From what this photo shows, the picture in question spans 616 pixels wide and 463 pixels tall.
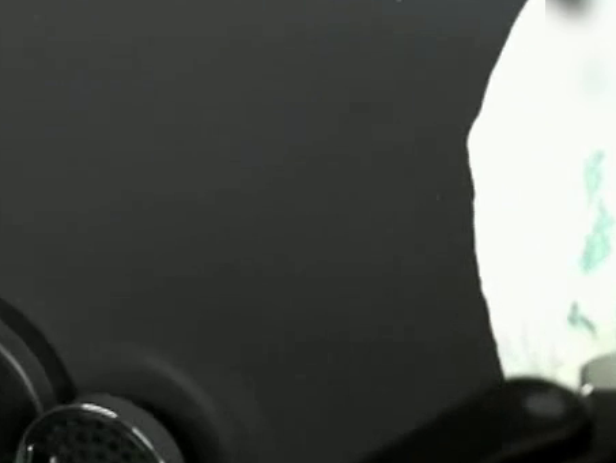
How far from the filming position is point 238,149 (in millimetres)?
481

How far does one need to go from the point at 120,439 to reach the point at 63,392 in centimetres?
5.8

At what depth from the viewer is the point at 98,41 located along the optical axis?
497mm

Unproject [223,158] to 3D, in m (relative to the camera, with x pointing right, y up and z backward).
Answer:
(-0.038, 0.034, -0.485)

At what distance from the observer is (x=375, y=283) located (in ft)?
1.537

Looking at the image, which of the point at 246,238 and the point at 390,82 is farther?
the point at 246,238

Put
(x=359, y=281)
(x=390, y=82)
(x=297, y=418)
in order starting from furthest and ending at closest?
(x=297, y=418) → (x=359, y=281) → (x=390, y=82)

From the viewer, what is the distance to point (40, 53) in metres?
0.512

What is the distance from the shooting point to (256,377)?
1.666 ft

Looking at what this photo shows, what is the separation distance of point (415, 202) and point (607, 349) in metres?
0.294

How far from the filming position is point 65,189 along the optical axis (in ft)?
1.726

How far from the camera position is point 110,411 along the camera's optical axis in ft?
1.655

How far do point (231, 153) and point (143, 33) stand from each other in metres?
0.068

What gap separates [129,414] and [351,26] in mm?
215

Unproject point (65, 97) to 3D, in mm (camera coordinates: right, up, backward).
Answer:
(-113, 65, -512)

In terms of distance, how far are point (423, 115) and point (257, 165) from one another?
0.281ft

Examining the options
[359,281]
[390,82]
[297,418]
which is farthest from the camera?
[297,418]

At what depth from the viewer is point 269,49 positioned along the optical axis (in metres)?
0.462

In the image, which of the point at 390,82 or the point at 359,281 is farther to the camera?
the point at 359,281

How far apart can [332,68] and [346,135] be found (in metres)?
0.030

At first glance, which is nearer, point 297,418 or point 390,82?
point 390,82

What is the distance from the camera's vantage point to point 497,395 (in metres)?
0.119

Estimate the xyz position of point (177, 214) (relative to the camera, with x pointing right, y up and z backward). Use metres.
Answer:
(-0.061, 0.008, -0.503)
